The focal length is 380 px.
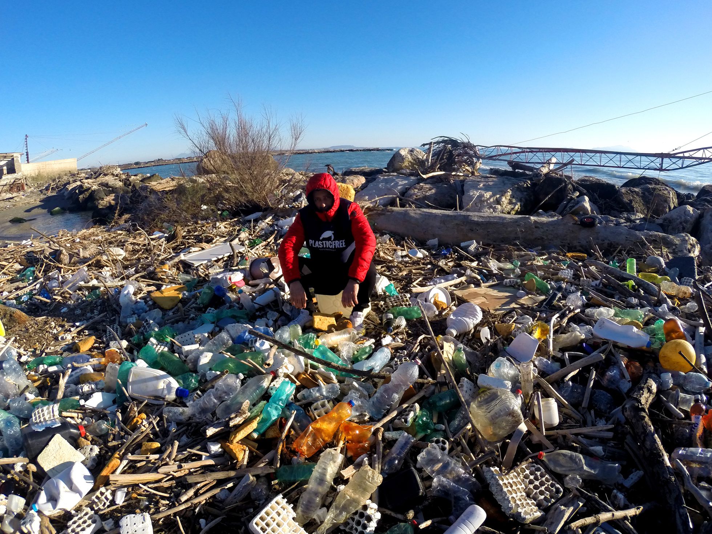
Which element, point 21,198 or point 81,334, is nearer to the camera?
point 81,334

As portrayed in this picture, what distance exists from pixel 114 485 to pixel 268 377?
101 centimetres

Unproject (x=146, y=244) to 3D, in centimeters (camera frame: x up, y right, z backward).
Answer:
(38, -357, -650)

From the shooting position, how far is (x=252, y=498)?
2.09m

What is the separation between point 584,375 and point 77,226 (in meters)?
13.7

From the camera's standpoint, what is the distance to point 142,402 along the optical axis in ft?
8.86

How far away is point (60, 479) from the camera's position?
6.89 feet

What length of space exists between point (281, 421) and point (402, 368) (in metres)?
0.92

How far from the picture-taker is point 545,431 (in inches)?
96.2

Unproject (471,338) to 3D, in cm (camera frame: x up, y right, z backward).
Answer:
(-64, 103, -340)

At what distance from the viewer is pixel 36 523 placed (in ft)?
6.40

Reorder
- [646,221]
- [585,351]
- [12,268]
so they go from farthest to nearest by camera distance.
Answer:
[646,221]
[12,268]
[585,351]

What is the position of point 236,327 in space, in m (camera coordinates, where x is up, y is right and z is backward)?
(-0.57, -1.12, -3.56)

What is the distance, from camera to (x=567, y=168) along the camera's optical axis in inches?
1422

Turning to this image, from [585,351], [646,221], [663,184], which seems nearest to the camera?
[585,351]

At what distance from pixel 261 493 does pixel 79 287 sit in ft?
14.1

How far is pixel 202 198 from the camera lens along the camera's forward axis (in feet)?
28.1

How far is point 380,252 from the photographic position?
5.69 metres

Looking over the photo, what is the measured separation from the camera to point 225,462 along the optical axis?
2.26 meters

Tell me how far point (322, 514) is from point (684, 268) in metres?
5.27

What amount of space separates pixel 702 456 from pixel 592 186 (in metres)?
9.23

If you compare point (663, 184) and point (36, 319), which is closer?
point (36, 319)

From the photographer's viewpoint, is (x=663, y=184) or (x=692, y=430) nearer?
(x=692, y=430)
